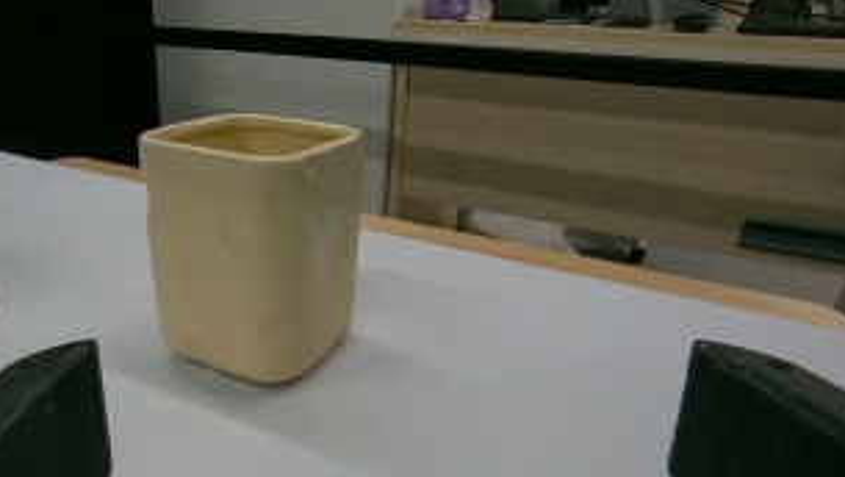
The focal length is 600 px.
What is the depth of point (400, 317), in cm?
35.1
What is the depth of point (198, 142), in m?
0.290
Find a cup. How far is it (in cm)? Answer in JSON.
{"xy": [250, 176], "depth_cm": 23.0}
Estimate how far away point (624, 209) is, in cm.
135.5
